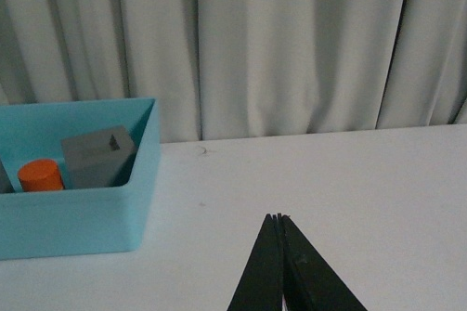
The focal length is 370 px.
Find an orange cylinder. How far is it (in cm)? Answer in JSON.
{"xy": [39, 174], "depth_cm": 45.2}
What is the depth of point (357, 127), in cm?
67.7
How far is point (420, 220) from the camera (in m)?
0.48
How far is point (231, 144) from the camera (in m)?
0.65
